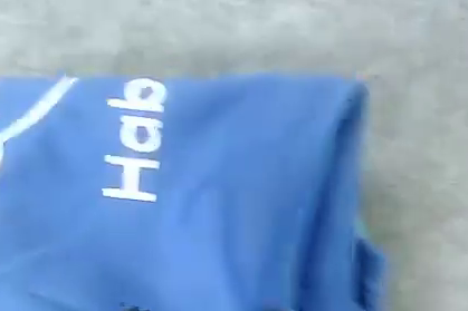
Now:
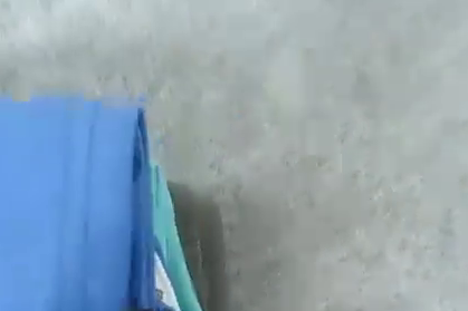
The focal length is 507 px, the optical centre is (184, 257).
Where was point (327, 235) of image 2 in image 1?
[444, 209]
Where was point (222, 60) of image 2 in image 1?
[390, 63]
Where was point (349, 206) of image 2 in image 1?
[464, 190]
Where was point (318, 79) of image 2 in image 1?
[459, 90]
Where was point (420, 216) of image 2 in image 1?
out of view
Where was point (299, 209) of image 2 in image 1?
[427, 185]
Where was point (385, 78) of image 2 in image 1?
out of view
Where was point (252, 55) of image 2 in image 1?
[413, 63]
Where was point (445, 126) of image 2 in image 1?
out of view
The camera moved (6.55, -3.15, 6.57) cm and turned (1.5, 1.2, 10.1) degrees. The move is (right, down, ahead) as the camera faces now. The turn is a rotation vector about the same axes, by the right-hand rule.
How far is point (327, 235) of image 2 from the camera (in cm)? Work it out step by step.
In image 1: (444, 209)
Lens distortion: small
Corrected for the turn = (444, 209) rotated by (-1.5, -1.2, -10.1) degrees = (419, 179)
Shift in x = 419 - 327 = 92 px
Pixels from centre = 419 - 184 = 235 px
Depth = (focal length · move right - pixels from centre · move ahead) / shift = (507 · 6.55 - 235 · 6.57) / 92 = (3320.85 - 1543.95) / 92 = 1776.9 / 92 = 19.3 cm
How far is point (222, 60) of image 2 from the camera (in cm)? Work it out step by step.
In image 1: (390, 63)
Lens distortion: small
Corrected for the turn = (390, 63) rotated by (-1.5, -1.2, -10.1) degrees = (340, 48)
Shift in x = 340 - 222 = 118 px
Pixels from centre = 340 - 184 = 156 px
Depth = (focal length · move right - pixels from centre · move ahead) / shift = (507 · 6.55 - 156 · 6.57) / 118 = (3320.85 - 1024.92) / 118 = 2295.93 / 118 = 19.5 cm
